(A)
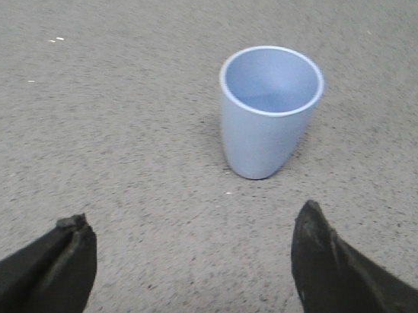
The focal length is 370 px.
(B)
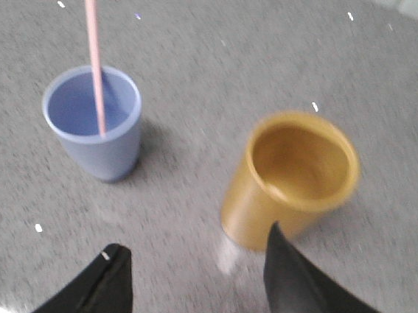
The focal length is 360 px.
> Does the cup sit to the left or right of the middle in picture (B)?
left
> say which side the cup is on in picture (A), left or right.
right
